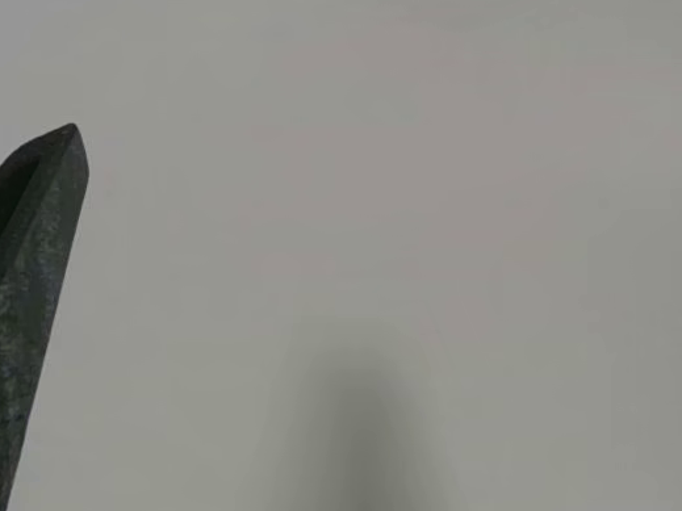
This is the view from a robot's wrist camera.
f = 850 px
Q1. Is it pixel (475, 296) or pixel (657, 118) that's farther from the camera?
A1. pixel (657, 118)

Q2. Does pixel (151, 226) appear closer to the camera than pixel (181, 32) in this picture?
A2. yes

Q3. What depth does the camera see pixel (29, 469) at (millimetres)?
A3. roughly 187 mm

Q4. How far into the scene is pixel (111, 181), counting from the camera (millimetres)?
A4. roughly 245 mm

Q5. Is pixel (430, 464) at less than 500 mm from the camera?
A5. yes

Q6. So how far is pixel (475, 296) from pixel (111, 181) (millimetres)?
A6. roughly 109 mm

